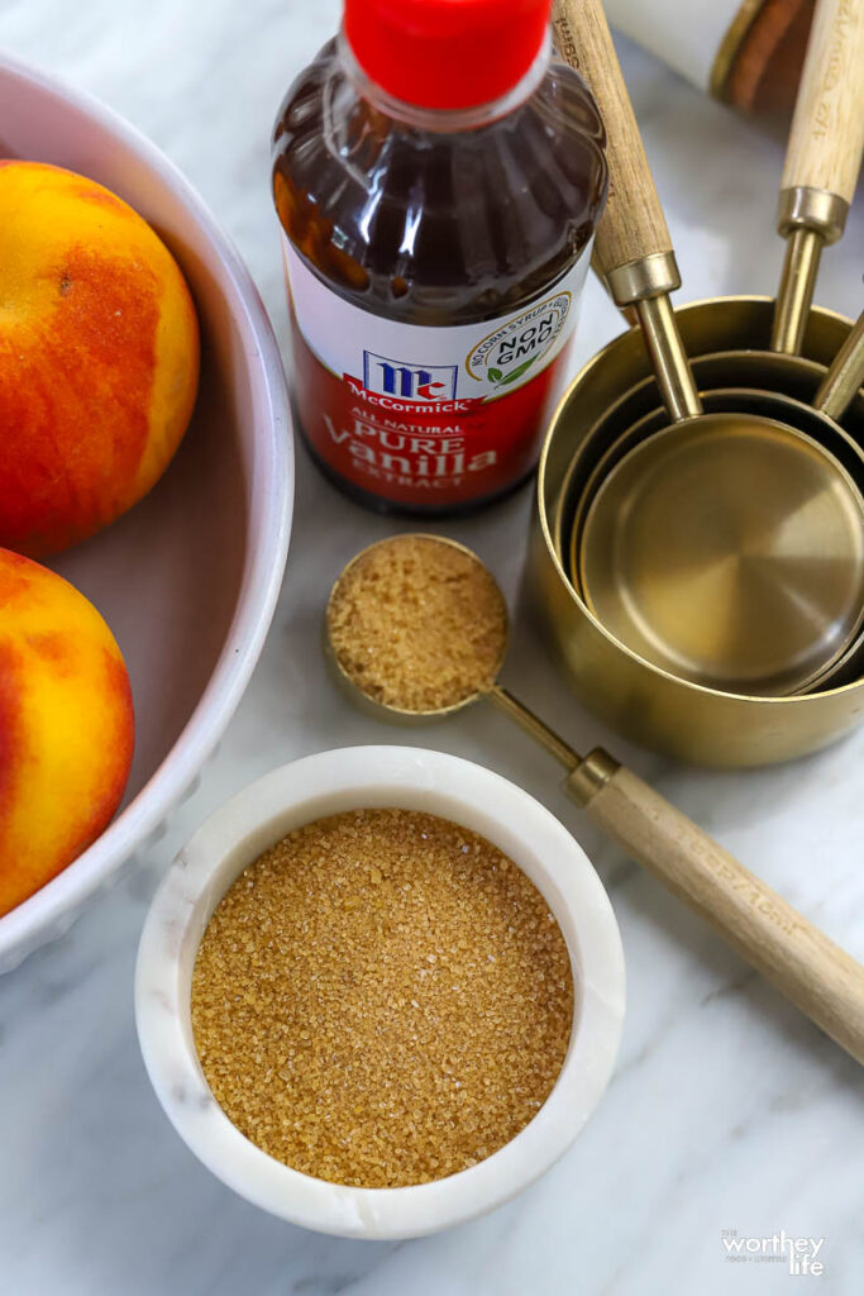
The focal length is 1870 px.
Operator: Ignore everything else; how wide is the granulated brown sugar @ [381, 997]?
(A) 4.3 cm
(B) 8.5 cm
(C) 17.1 cm
(D) 2.1 cm
Robot: (B)
Operator: Ignore everything else; how wide is the white ceramic bowl @ [267, 828]?
(A) 20.5 cm
(B) 10.6 cm
Robot: (B)
Operator: what is distance of the granulated brown sugar @ [381, 997] to the camera
(A) 25.5 cm
(B) 70.4 cm
(C) 42.4 cm
Robot: (C)
Operator: Depth reading at the bottle label?
(A) 69.3 cm
(B) 40.2 cm
(C) 119.7 cm
Robot: (B)
